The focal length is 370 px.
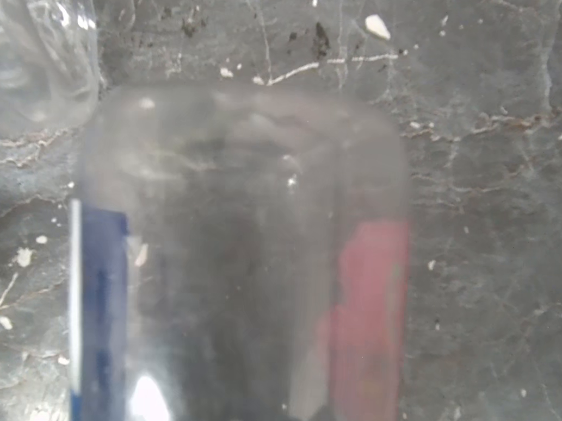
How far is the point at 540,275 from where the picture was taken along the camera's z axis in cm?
13.6

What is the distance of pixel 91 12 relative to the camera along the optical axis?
0.113 m

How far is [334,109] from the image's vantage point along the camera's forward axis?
0.125 metres

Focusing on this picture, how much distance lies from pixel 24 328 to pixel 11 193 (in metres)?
0.040

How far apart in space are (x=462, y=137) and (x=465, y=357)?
7.0cm

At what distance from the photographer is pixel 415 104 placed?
13.0cm

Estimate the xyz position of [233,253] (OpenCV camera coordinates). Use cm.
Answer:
(-1.5, 1.2, 10.7)

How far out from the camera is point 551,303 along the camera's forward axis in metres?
0.136

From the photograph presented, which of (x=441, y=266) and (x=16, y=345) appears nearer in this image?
(x=16, y=345)

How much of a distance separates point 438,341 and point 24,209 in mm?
142

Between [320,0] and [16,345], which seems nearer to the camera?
[16,345]

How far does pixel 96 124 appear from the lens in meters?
0.111

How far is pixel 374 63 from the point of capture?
0.128 meters

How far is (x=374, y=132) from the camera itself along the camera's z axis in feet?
0.416

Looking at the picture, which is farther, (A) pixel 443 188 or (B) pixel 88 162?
(A) pixel 443 188

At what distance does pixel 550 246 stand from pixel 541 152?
30 mm

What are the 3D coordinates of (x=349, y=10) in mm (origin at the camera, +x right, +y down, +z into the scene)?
(21, -59, 128)

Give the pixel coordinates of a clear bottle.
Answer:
(234, 266)
